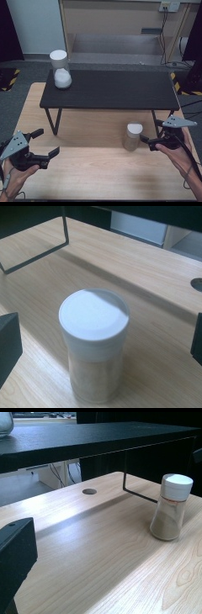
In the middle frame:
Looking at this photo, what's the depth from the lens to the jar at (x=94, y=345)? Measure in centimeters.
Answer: about 18 centimeters
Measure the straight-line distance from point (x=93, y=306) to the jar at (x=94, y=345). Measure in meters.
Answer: about 0.05 meters
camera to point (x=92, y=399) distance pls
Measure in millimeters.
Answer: about 279 millimeters
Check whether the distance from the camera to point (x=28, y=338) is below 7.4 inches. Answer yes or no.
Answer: no
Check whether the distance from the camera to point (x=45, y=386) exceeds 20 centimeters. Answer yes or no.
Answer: yes
